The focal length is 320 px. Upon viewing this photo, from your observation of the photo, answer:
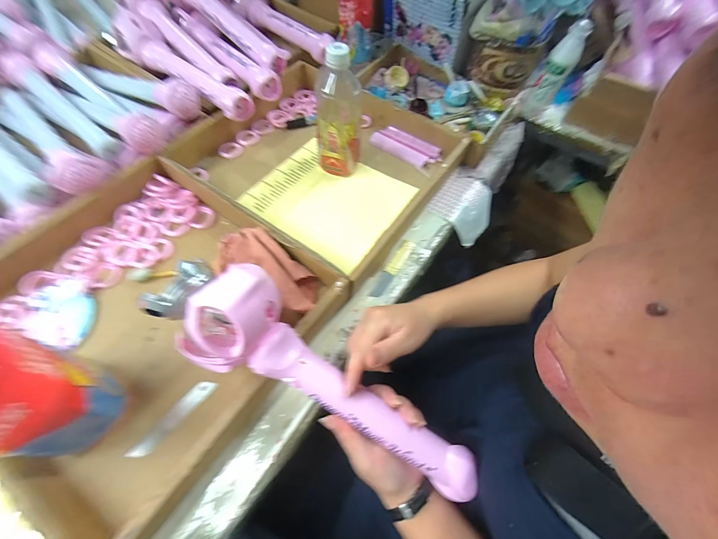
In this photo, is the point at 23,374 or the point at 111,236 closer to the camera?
the point at 23,374

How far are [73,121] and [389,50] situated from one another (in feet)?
2.005

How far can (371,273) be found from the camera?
46.1 cm

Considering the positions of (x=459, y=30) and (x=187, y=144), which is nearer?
(x=187, y=144)

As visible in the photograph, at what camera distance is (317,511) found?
44.4 cm

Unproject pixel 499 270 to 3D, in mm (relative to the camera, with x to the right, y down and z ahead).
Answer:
(184, 1, 415)

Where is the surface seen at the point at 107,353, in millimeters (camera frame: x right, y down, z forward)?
(-307, 103, 382)

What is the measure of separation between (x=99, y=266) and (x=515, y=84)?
79.4 cm

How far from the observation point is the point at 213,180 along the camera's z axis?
1.774 ft

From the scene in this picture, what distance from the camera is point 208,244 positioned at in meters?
0.470

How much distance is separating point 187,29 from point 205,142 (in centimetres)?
27.7

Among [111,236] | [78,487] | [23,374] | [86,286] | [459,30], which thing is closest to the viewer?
[23,374]

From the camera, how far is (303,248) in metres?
0.413

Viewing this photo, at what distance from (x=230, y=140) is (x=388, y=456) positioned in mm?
559

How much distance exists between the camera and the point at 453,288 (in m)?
0.397

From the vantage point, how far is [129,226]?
463mm

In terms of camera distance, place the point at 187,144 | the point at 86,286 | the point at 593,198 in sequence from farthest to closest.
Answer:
1. the point at 593,198
2. the point at 187,144
3. the point at 86,286

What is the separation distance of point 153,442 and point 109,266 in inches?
9.65

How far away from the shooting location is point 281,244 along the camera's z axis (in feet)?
1.358

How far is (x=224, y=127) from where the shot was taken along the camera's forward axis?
547 millimetres

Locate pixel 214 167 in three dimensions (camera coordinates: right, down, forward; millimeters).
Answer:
(-251, -177, 546)

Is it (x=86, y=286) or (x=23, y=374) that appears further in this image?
(x=86, y=286)

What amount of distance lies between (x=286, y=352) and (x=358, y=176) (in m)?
0.351
